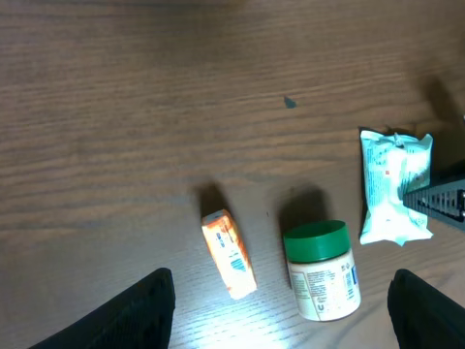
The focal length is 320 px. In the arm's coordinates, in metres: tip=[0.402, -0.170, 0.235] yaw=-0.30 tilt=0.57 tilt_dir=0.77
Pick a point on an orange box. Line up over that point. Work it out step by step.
Orange box: pixel (226, 247)
Going straight down, the gripper lands at: (215, 220)
Offset right in the image ≈ 0.010 m
Offset up in the image ≈ -0.024 m
Image right, in the arm's axes = (cos(yaw), sin(yaw)) = (cos(-0.30), sin(-0.30)) = (0.955, -0.296)
Image up, in the arm's axes = (-sin(yaw), cos(yaw)) = (0.296, 0.955)
Move = offset right × image right + offset up × image up = 0.010 × (0.955, -0.296) + (-0.024) × (0.296, 0.955) = (0.002, -0.026) m
Target = tip + move = (0.402, -0.170) + (0.002, -0.026) = (0.404, -0.196) m
Length of the move = √(0.002² + (-0.026)²) = 0.026 m
Lined up before moving (within 0.02 m)? 0.026 ≥ 0.02, so no
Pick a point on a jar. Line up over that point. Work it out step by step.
Jar: pixel (317, 242)
Going straight down, the gripper lands at: (215, 220)
Offset right in the image ≈ 0.092 m
Offset up in the image ≈ -0.022 m
Image right, in the arm's axes = (cos(yaw), sin(yaw)) = (cos(-0.30), sin(-0.30)) = (0.955, -0.296)
Image up, in the arm's axes = (-sin(yaw), cos(yaw)) = (0.296, 0.955)
Move = offset right × image right + offset up × image up = 0.092 × (0.955, -0.296) + (-0.022) × (0.296, 0.955) = (0.081, -0.048) m
Target = tip + move = (0.402, -0.170) + (0.081, -0.048) = (0.483, -0.218) m
Length of the move = √(0.081² + (-0.048)²) = 0.094 m
Lined up before moving (within 0.02 m)? 0.094 ≥ 0.02, so no
